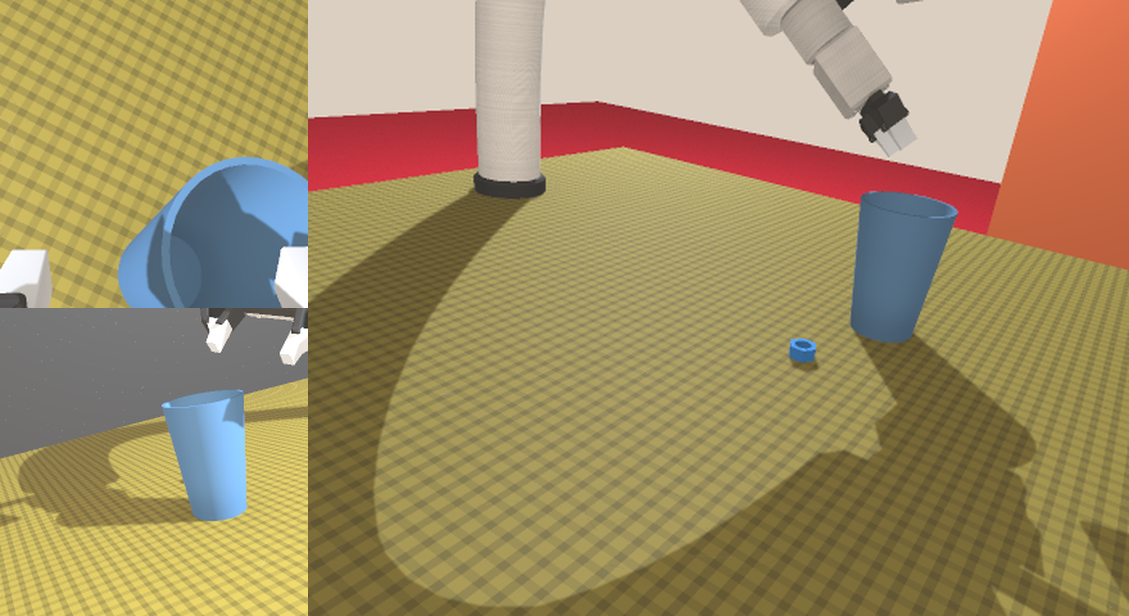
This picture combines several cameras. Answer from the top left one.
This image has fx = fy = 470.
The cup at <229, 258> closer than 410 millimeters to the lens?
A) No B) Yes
B)

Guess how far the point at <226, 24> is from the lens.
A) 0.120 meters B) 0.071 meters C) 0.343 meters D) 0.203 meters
C)

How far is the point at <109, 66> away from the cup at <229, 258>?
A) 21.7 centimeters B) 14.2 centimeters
B)

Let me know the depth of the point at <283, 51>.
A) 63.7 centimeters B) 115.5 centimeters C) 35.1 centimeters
C)

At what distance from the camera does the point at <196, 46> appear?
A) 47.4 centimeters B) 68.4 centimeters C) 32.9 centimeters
C)

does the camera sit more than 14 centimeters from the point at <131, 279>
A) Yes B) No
A)

